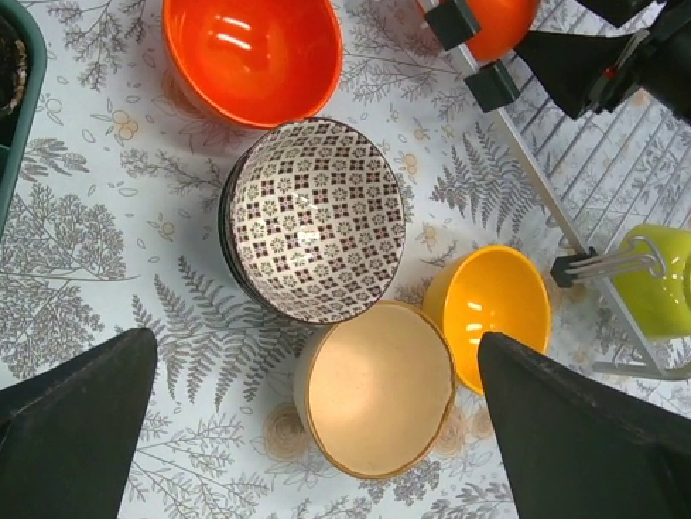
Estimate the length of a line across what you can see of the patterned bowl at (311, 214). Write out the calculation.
Actual size ≈ 11.5 cm
Opposite edges: (283, 315), (346, 124)
Apparent size = √((346 - 283)² + (315 - 124)²) = 201 px
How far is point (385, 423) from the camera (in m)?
0.39
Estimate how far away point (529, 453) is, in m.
0.12
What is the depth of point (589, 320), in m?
0.55
